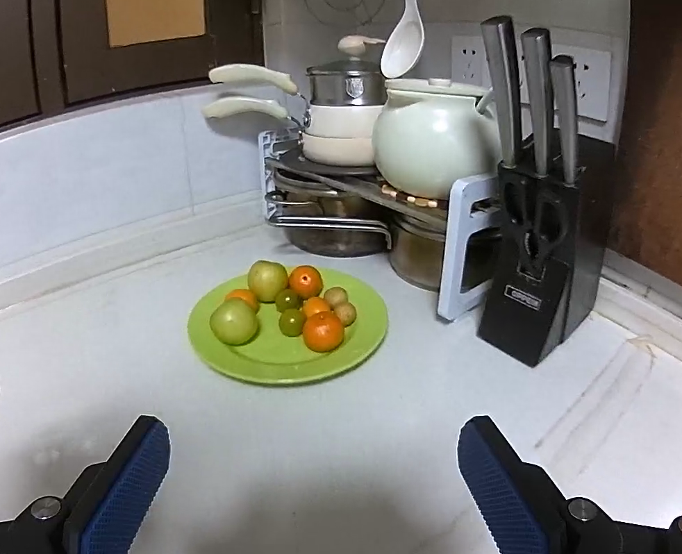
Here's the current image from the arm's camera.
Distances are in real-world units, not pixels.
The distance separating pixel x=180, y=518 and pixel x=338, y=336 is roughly 0.235 m.
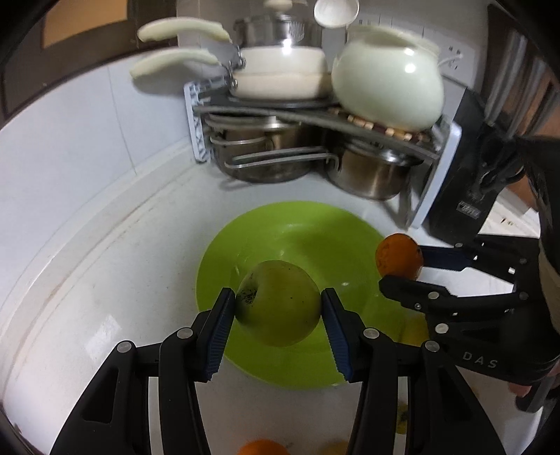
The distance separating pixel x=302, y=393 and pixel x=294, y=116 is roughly 0.303 m.
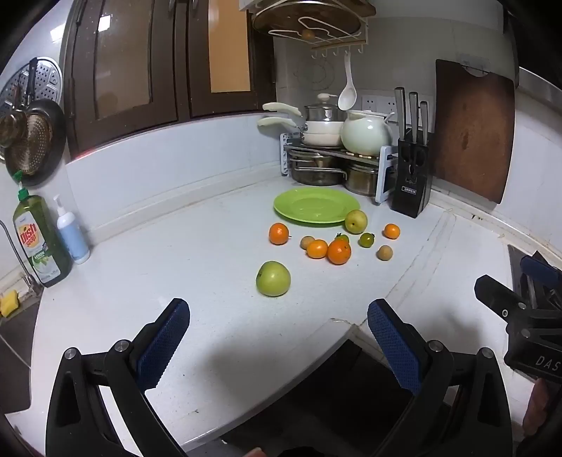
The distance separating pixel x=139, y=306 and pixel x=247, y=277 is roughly 0.193 m.
